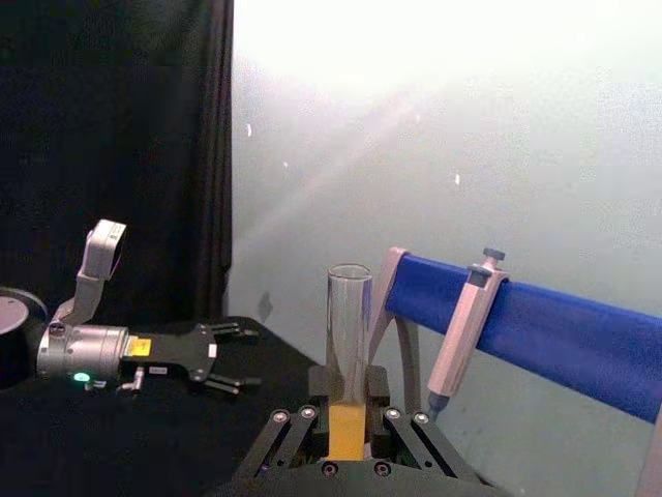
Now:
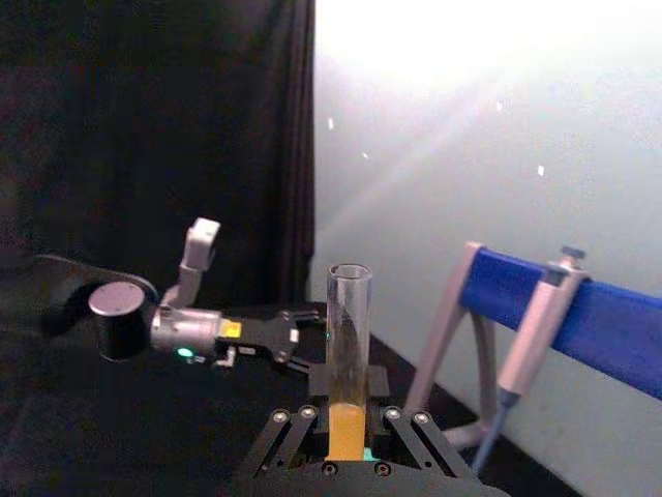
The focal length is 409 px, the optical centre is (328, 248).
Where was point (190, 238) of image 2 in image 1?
[91, 242]
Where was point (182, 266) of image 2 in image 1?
[79, 275]
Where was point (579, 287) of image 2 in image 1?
[499, 287]
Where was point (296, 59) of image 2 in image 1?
[212, 63]
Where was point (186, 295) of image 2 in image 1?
[84, 310]
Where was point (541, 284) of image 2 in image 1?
[467, 285]
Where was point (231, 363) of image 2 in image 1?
[138, 386]
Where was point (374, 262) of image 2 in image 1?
[296, 273]
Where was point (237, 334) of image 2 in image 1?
[146, 353]
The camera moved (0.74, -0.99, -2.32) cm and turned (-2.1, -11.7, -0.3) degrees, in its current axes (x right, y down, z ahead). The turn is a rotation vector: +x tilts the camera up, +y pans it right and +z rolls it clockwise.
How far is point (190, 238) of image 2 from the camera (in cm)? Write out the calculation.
Match in image 1: (91, 242)
Lens distortion: small
Without the rotation = (91, 242) rotated by (2.1, 11.7, 0.3) degrees = (192, 227)
Shift in y = 227 - 238 = -11 px
Pixels from centre = 227 - 248 = -21 px
Depth = (focal length * move down - pixels from centre * move ahead) / shift = (409 * (-0.99) - (-21) * (-2.32)) / (-11) = (-404.91 - 48.72) / (-11) = -453.63 / (-11) = 41.2 cm
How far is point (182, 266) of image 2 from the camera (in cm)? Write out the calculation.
Match in image 1: (79, 275)
Lens distortion: small
Without the rotation = (79, 275) rotated by (2.1, 11.7, 0.3) degrees = (182, 257)
Shift in y = 257 - 266 = -9 px, too small to triangulate
Estimated depth: about 42.9 cm
